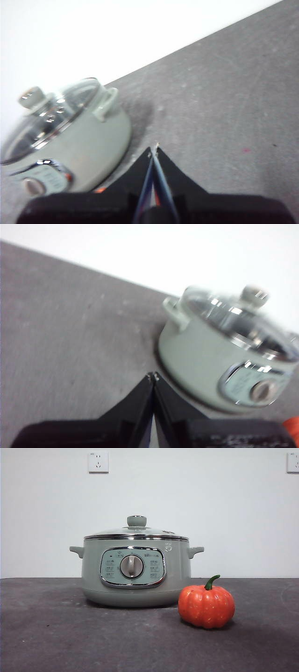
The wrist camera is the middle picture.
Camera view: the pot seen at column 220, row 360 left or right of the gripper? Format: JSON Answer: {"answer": "right"}
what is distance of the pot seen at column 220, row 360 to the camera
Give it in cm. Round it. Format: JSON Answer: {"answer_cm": 33}
